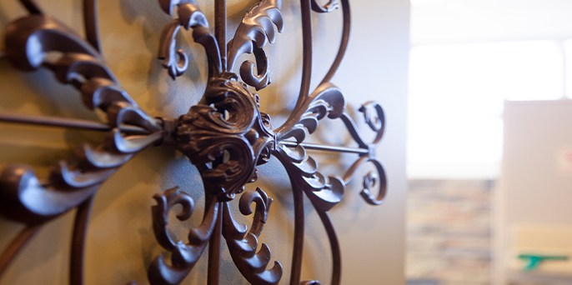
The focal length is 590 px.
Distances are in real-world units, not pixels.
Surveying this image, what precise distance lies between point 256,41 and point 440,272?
2.98 m

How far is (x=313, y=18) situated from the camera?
2.54 ft

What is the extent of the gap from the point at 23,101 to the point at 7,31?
53 millimetres

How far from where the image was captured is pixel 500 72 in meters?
3.38

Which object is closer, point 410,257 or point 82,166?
point 82,166

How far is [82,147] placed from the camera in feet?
1.41

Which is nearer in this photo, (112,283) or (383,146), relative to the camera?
(112,283)

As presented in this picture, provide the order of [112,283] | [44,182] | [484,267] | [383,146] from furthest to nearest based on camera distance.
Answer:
1. [484,267]
2. [383,146]
3. [112,283]
4. [44,182]

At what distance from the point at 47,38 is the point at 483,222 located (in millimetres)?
3148

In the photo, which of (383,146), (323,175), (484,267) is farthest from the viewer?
(484,267)

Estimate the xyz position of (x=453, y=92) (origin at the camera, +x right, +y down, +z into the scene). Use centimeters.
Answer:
(98, -29, 345)

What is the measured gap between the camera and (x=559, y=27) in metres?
3.08

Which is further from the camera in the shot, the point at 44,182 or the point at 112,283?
the point at 112,283

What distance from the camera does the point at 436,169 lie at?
3.38 meters

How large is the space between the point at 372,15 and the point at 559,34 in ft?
8.87

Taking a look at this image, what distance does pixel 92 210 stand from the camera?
477 mm

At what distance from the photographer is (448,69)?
3.47 m

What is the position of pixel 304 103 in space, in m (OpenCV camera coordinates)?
(0.02, -0.05, 0.71)

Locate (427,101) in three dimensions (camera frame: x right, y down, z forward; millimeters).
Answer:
(834, -244, 3479)

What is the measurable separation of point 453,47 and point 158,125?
10.6ft

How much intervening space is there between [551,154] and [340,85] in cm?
132

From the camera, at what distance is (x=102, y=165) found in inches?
17.5

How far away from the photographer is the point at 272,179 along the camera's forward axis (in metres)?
0.69
